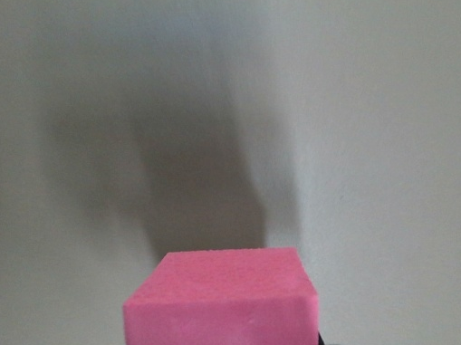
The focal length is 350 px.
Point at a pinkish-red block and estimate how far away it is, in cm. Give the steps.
Pixel: (222, 321)
Endpoints: (125, 330), (317, 330)
Size in the image = 317 - 125 = 192 px
True size: about 5.9 cm
Distance = focal length * true size / size in the image = 350 * 5.9 / 192 = 10.8 cm
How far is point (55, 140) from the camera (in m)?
0.202
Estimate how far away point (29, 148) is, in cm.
20.1
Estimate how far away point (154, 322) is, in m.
0.105
